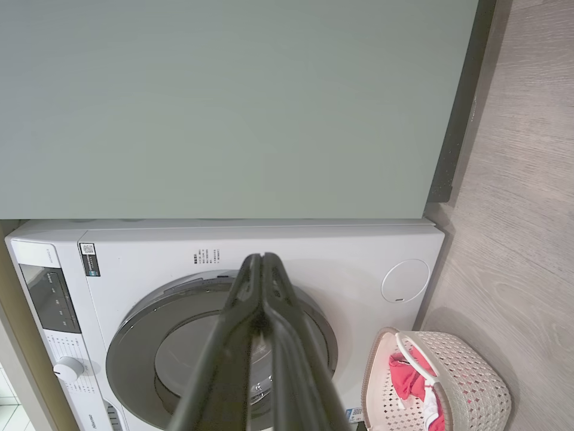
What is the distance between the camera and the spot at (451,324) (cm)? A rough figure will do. 67
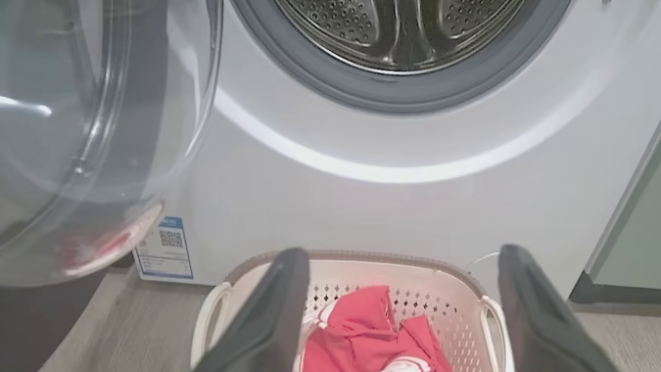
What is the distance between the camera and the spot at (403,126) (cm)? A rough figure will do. 56
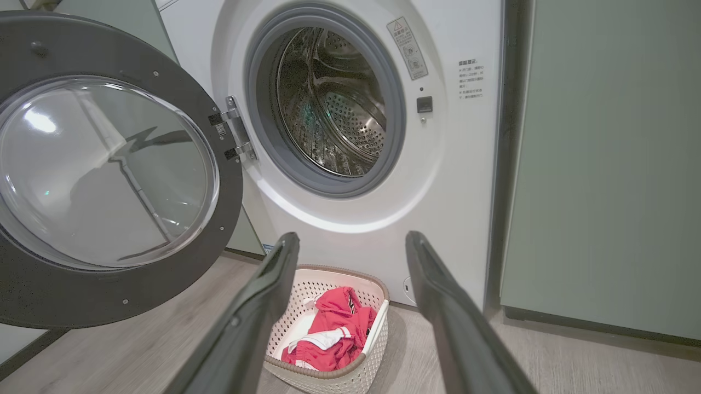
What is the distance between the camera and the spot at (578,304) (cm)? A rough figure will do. 49
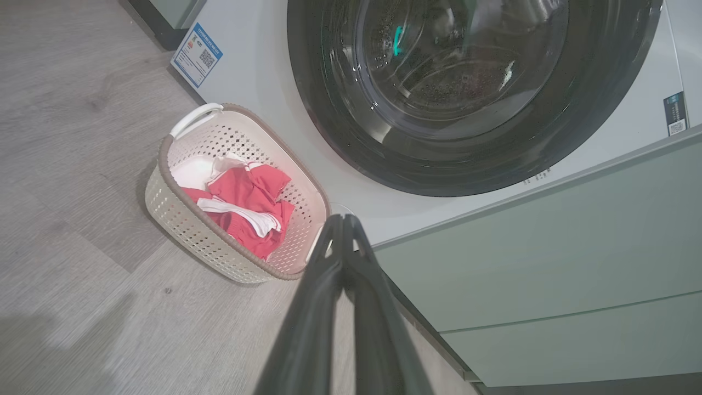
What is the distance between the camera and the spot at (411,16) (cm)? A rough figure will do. 44
